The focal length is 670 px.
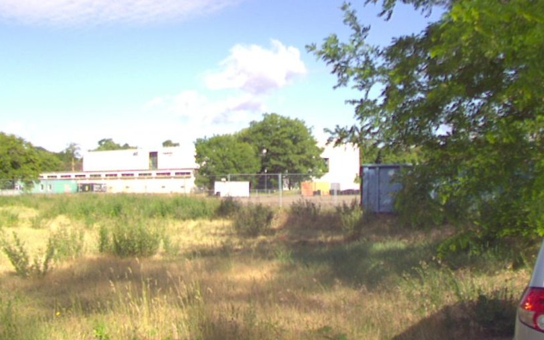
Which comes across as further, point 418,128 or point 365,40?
point 365,40

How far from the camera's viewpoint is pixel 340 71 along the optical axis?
1090 cm

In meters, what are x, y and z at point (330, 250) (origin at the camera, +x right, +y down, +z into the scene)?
(1.08, 1.45, 12.59)

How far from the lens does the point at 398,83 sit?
1031cm

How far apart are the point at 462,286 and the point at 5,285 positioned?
6.60 metres

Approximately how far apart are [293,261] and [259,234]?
5.52 meters

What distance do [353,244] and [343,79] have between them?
3604 millimetres

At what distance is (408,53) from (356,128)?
2.13 m

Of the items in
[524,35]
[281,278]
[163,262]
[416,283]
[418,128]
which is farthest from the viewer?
[163,262]

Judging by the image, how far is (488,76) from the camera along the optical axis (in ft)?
32.4

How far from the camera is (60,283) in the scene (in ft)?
33.8

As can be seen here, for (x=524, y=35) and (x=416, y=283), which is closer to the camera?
(x=524, y=35)

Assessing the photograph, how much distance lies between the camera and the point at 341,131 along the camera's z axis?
9260 mm

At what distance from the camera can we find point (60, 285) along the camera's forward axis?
10.2m

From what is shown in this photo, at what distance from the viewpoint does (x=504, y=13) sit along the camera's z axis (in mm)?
6135

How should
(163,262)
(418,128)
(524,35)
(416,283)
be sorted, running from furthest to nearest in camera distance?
(163,262), (418,128), (416,283), (524,35)

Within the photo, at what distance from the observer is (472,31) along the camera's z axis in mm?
7523

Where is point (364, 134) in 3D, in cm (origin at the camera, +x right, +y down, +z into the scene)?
(122, -45, 906)

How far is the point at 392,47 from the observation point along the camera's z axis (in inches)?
469

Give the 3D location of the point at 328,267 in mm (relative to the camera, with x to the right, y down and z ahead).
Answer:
(865, 1491, 10624)

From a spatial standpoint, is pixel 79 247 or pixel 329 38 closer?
pixel 329 38

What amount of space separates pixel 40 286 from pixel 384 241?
24.0 feet

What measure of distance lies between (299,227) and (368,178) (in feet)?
9.99
